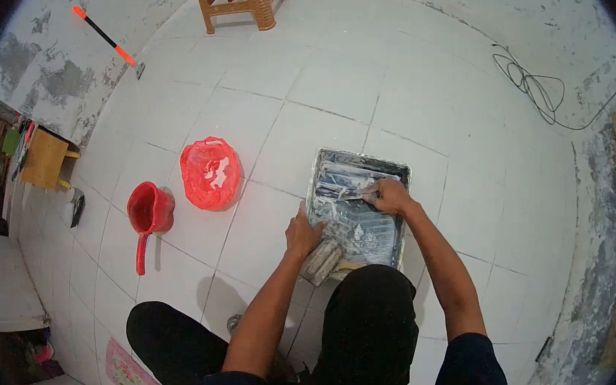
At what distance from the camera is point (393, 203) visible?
0.51m

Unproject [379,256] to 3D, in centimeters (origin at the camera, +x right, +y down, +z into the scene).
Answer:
(19.3, 17.3, 58.1)

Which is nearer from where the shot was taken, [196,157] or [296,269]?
[296,269]

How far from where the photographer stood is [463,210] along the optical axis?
0.64 m

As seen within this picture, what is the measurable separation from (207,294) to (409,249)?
641mm

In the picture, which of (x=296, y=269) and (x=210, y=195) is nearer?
(x=296, y=269)

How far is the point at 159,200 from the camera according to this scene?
1.891 feet

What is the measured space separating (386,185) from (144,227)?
0.69m

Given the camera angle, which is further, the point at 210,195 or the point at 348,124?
the point at 348,124

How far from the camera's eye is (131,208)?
55.2cm

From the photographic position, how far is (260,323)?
320mm

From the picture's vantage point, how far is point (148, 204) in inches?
21.61

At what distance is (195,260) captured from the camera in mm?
644

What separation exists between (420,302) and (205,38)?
1397 millimetres

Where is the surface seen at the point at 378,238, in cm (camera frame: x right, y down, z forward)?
(19.4, 12.7, 59.5)

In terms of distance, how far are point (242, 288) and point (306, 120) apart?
0.57m

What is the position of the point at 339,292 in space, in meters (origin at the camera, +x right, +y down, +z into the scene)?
(0.043, 0.137, 0.288)

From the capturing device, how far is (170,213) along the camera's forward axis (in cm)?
65.3

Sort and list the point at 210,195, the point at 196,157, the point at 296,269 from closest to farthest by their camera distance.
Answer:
the point at 296,269 → the point at 210,195 → the point at 196,157

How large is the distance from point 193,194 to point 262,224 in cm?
22.4

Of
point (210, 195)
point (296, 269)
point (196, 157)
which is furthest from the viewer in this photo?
point (196, 157)

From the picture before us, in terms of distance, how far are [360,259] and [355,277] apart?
1.023 ft

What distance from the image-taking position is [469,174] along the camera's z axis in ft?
2.16
